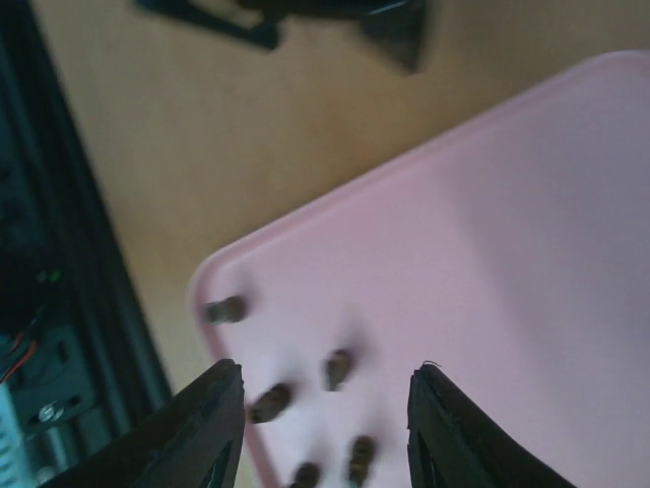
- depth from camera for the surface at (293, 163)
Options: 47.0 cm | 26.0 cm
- 26.0 cm
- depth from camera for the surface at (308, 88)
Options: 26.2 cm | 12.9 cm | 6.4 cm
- 26.2 cm
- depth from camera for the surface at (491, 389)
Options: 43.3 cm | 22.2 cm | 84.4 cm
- 22.2 cm
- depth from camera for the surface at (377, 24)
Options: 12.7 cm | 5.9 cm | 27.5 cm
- 12.7 cm
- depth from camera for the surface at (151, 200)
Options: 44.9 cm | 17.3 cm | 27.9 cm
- 27.9 cm
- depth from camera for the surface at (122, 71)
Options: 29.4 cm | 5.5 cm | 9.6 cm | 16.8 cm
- 29.4 cm
